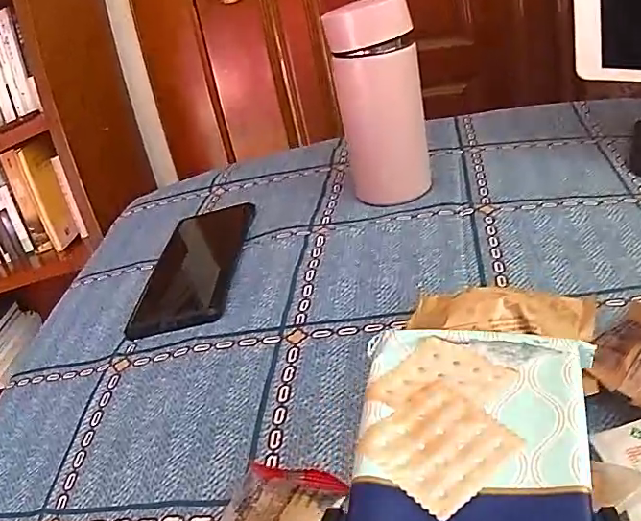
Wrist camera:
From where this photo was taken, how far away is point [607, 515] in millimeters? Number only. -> 96
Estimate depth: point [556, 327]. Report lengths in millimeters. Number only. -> 256
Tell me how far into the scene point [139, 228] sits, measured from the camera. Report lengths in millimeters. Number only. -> 568
